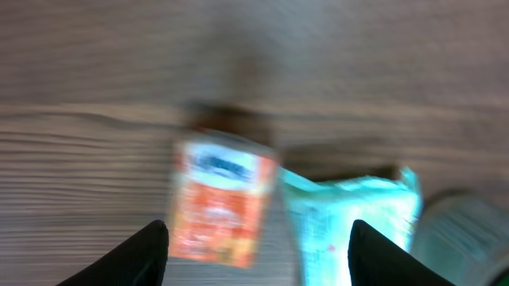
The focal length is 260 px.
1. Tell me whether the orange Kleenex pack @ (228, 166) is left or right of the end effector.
left
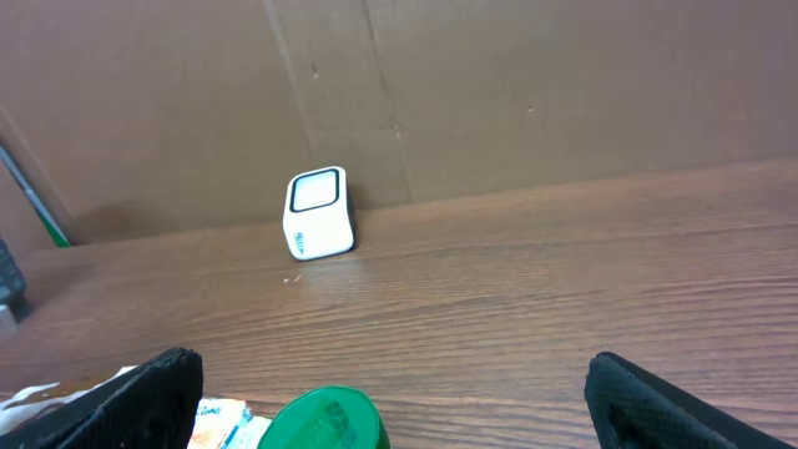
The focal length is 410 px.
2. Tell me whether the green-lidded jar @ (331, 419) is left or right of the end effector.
left
